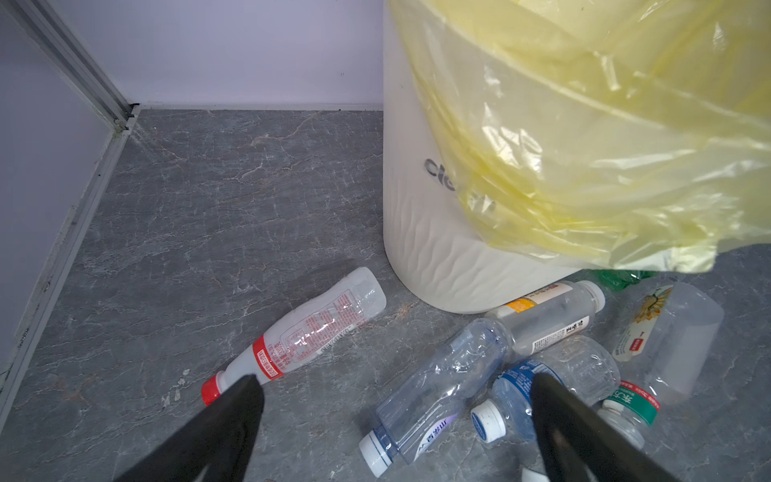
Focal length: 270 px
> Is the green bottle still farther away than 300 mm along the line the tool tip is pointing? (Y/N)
N.
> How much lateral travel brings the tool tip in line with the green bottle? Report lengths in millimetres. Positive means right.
318
